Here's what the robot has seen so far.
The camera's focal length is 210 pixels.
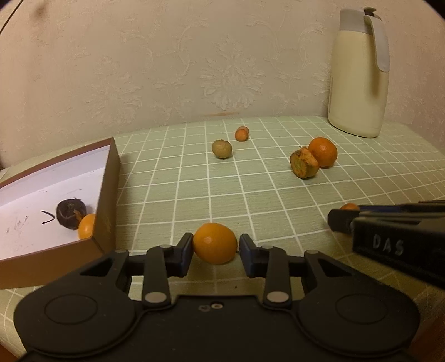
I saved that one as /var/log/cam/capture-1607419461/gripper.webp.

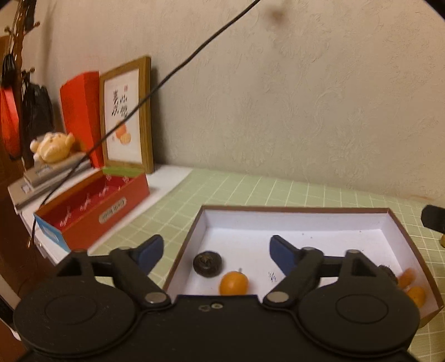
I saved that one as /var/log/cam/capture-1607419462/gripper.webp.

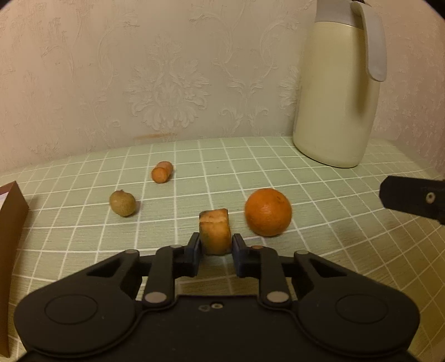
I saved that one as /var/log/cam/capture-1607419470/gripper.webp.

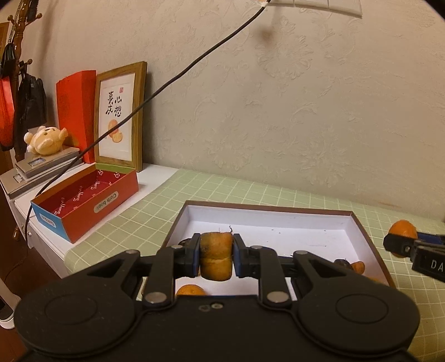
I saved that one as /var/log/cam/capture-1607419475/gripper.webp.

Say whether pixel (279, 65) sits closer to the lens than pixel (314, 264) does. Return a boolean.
false
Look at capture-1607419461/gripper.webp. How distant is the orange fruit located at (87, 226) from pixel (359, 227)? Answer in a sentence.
The orange fruit located at (87, 226) lies at a distance from pixel (359, 227) of about 20.5 cm.
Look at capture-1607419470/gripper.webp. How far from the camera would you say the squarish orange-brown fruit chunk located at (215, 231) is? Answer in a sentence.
Relative to the camera, the squarish orange-brown fruit chunk located at (215, 231) sits at a depth of 13.2 cm.
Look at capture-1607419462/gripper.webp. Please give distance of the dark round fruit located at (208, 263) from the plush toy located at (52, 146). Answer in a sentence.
A string stretched from the dark round fruit located at (208, 263) to the plush toy located at (52, 146) would measure 71.6 cm.
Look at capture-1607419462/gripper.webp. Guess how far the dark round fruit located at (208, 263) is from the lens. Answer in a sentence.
The scene depth at the dark round fruit located at (208, 263) is 24.9 cm.
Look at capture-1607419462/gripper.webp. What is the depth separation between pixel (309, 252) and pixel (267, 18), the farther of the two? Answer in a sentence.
Seen from the camera, pixel (267, 18) lies further off than pixel (309, 252) by about 23.9 cm.
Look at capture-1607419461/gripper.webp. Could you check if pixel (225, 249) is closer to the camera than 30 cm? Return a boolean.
true
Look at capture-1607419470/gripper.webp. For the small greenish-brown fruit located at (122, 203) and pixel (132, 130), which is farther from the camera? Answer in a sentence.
Of the small greenish-brown fruit located at (122, 203) and pixel (132, 130), the one with the larger depth is pixel (132, 130).
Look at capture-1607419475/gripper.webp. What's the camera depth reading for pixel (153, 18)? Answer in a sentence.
The distance between the lens and pixel (153, 18) is 46.0 cm.
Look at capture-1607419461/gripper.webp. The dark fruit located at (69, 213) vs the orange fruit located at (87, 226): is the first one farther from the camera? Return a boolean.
true
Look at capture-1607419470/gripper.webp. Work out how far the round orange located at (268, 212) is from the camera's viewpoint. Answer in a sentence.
Judging by eye, the round orange located at (268, 212) is 16.2 cm from the camera.
